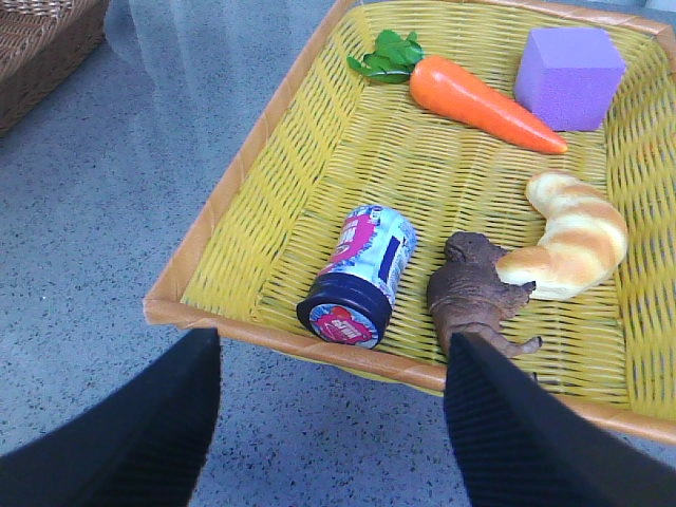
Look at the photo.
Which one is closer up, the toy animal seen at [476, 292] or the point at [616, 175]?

That's the toy animal seen at [476, 292].

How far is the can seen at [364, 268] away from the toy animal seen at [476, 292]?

Close to 6.9 centimetres.

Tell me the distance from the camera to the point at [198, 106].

It's 47.0 centimetres away.

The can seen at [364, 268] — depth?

About 28.3 centimetres.

